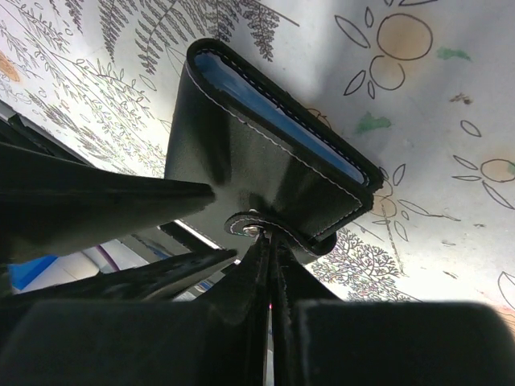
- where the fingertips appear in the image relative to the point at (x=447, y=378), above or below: above
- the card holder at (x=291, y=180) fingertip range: 4.2 cm
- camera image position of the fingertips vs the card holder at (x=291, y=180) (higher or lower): lower
